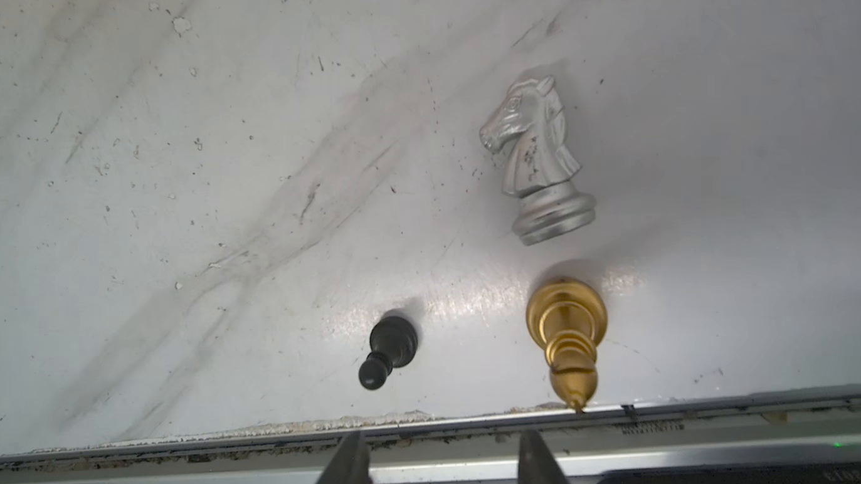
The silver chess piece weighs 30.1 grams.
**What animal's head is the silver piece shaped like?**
A horse's head

**Compared with the jaws, is the black pawn @ <389, 349> on the left or the right?**
left

**For alignment with the metal rail @ <118, 479>, how should the TCP move across and up or down in its own frame? Round it.**
left: 20 cm / down: 16 cm

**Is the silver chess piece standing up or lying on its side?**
The silver chess piece is lying on its side.

**how much to nudge the hand left or right for the gold bishop @ <567, 340>
Round it.**
right: 4 cm

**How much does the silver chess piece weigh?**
The silver chess piece weighs 30.1 grams.

**need to line up on the silver knight @ <539, 161>, how much each way
Round it.**
right: 3 cm / up: 3 cm

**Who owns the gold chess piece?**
I can't tell who owns it from the photo.

